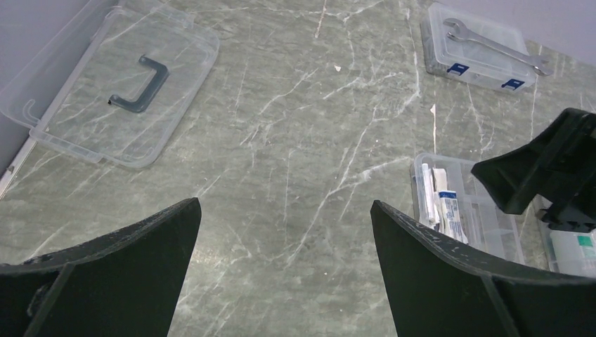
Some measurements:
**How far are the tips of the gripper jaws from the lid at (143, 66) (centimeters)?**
35.6 cm

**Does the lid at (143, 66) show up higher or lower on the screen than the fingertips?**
higher

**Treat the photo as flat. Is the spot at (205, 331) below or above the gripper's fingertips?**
below

